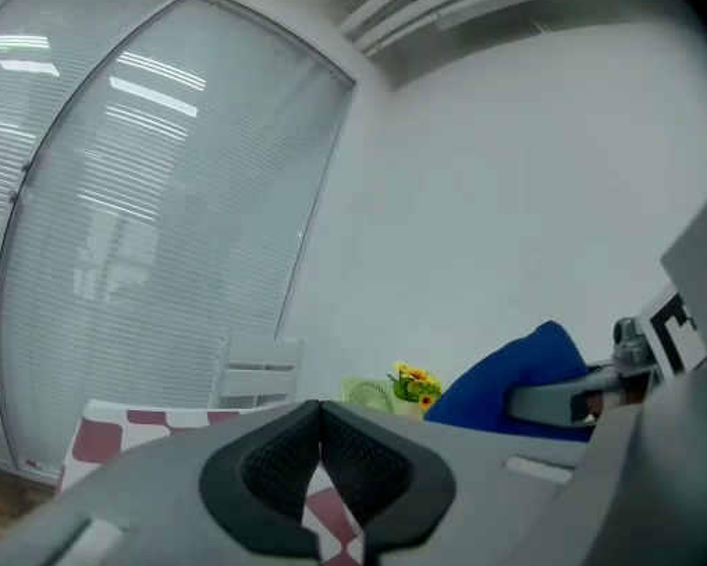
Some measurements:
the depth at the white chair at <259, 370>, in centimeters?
71.1 centimeters or so.
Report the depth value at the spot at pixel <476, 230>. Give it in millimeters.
It's 664 millimeters away.
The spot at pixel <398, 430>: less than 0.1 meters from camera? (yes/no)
yes
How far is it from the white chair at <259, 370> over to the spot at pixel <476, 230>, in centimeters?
About 92.6 centimeters apart.
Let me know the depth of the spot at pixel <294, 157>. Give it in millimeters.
It's 826 millimeters away.
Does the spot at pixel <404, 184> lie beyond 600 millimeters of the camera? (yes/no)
yes
